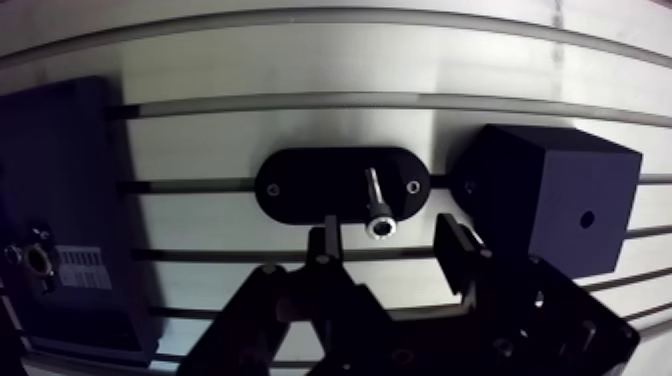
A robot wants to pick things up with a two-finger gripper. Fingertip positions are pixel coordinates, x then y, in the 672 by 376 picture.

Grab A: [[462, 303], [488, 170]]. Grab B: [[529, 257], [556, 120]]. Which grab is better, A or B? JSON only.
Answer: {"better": "B", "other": "slips"}

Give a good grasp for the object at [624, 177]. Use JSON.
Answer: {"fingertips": [[530, 264], [557, 118]]}

